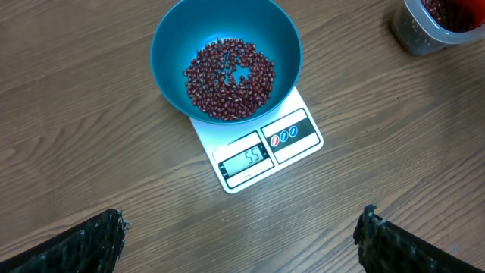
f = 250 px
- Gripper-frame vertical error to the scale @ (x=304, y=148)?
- 0.091 m down
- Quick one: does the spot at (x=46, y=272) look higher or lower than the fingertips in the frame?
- lower
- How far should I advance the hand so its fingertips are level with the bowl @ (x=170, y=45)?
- 0.249 m
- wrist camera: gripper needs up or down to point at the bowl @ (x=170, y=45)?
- up
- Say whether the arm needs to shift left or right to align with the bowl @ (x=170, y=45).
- left
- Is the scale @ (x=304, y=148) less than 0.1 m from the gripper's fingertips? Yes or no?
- no
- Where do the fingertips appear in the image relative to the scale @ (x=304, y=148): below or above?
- below
